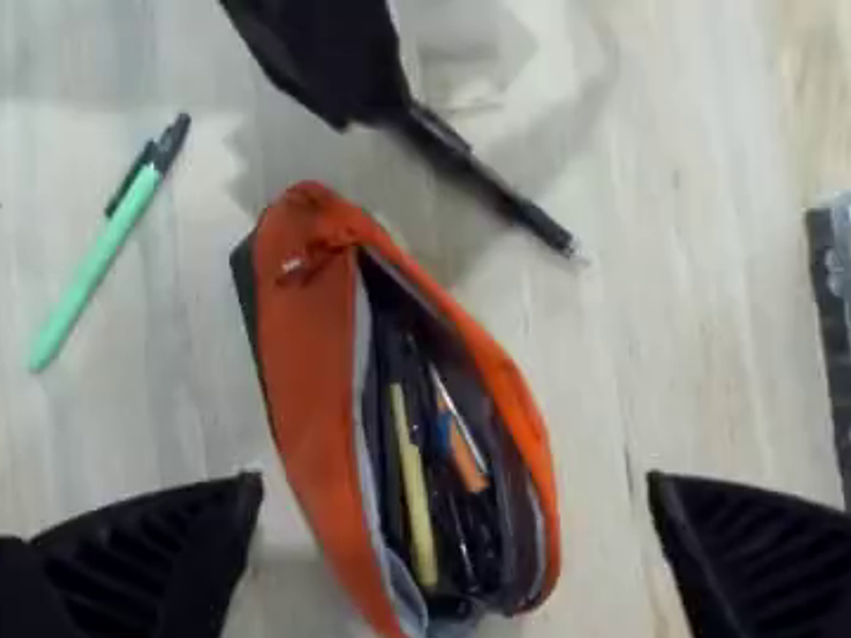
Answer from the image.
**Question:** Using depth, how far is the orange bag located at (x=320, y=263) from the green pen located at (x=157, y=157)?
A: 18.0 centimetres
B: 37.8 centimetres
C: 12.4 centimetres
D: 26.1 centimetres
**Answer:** C

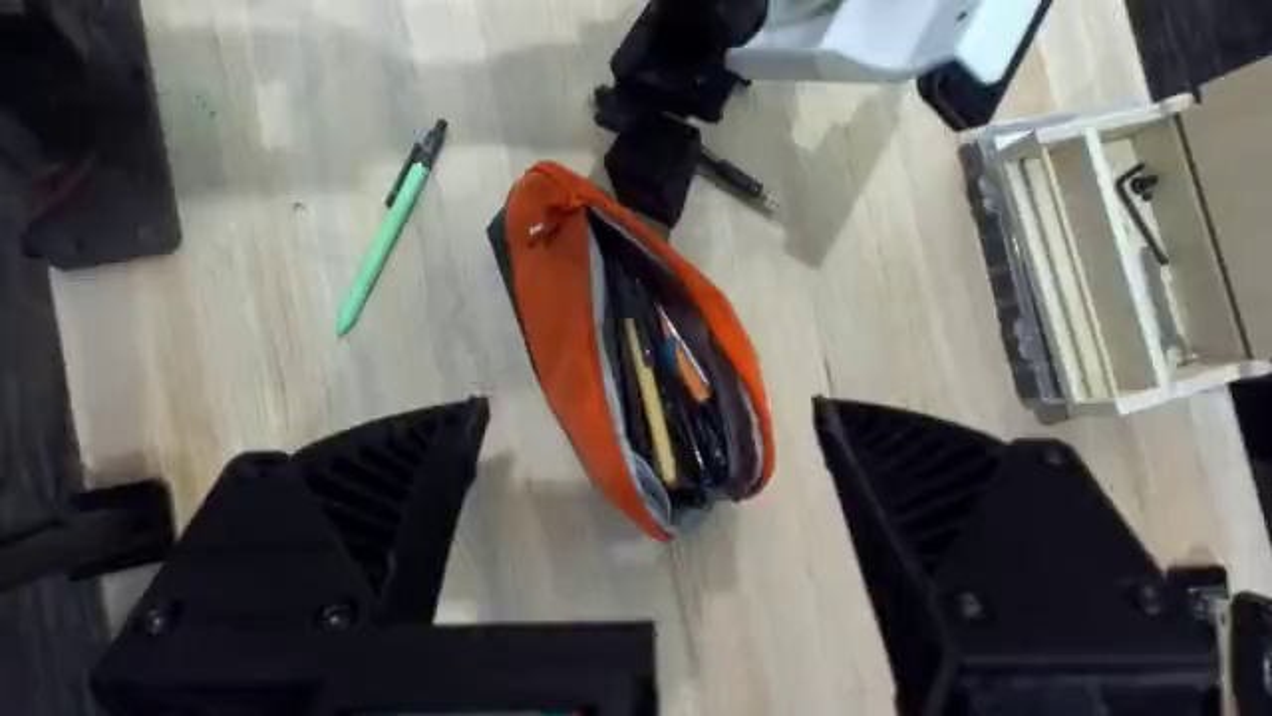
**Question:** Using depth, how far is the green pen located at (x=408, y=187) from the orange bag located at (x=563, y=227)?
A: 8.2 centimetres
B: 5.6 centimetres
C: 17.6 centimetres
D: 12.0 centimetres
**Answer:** D

